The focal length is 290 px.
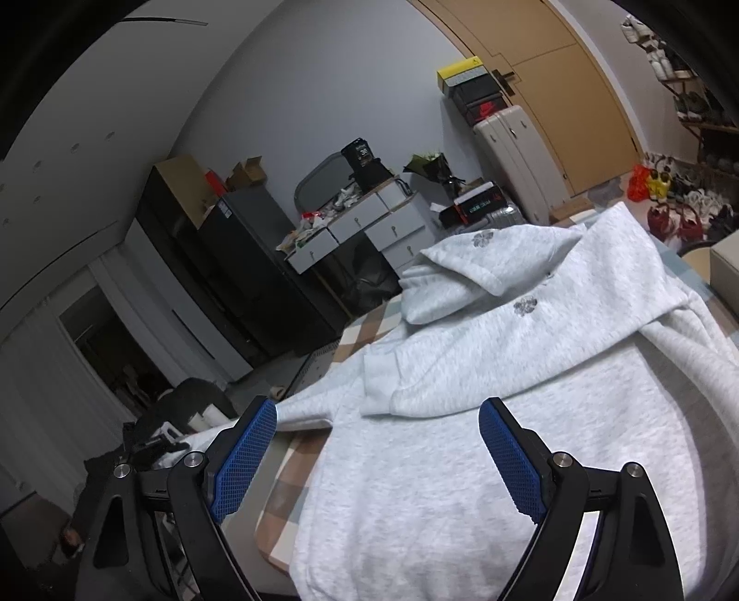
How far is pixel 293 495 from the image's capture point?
0.330 meters

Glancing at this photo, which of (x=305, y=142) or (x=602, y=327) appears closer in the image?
(x=602, y=327)

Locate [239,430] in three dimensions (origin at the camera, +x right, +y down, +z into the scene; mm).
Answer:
(-47, 37, 84)

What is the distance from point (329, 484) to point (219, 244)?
7.007 feet

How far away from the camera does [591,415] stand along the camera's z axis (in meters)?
0.179

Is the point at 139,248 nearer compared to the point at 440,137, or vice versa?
the point at 440,137

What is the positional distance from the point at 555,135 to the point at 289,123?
189.1 cm

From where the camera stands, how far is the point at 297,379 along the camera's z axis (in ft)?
6.204

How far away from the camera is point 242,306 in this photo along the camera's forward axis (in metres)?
2.291

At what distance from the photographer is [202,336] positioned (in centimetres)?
261.7

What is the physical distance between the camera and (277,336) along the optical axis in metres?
2.331

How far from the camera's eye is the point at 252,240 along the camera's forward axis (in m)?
1.797

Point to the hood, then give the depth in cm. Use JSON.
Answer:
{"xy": [485, 259], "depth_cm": 36.6}

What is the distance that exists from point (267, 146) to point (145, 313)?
6.923 ft

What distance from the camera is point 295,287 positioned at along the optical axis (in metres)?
1.943

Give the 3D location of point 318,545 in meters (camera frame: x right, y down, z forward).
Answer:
(-0.063, 0.235, 0.225)

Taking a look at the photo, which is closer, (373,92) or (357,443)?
(357,443)

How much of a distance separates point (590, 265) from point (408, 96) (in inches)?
71.63
